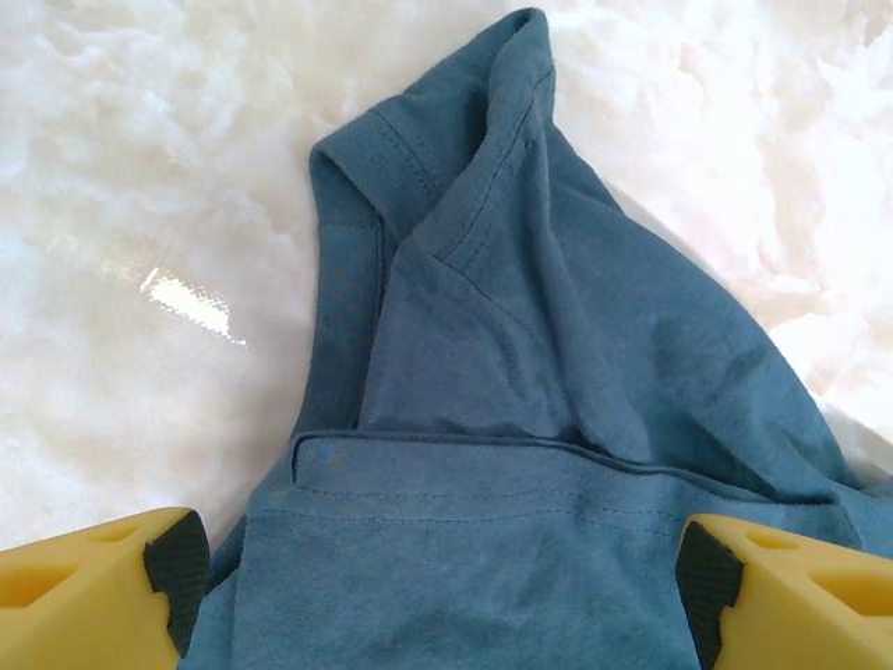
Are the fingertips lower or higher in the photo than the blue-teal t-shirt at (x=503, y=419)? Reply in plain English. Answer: The fingertips are lower in the photo.
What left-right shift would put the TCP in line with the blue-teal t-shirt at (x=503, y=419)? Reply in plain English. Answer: The TCP must translate sideways to align with the blue-teal t-shirt at (x=503, y=419), by 0.7 inches to the right.
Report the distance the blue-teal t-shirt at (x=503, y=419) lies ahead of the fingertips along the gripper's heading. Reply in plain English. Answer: The forward offset of the blue-teal t-shirt at (x=503, y=419) from the gripper's fingertips along the gripper's axis is 2.4 inches.
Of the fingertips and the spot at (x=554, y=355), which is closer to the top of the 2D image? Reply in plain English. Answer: The spot at (x=554, y=355) is closer to the top edge than the fingertips.
